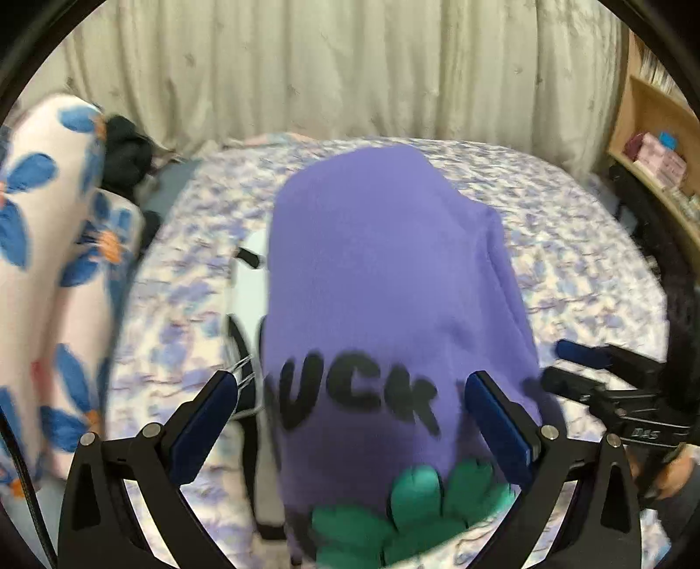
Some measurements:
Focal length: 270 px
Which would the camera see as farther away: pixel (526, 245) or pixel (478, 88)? pixel (478, 88)
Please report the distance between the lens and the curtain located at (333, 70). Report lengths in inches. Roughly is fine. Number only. 27
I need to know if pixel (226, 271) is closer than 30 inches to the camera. yep
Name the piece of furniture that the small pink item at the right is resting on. A wooden shelf
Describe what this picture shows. A gripper with two dark jaws is around or in front of a purple fabric item with dark lettering and a green flower-like design, above a floral-patterned surface, with pale curtains behind and a shelf on the right.
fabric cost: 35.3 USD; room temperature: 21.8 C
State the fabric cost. 35.3 USD
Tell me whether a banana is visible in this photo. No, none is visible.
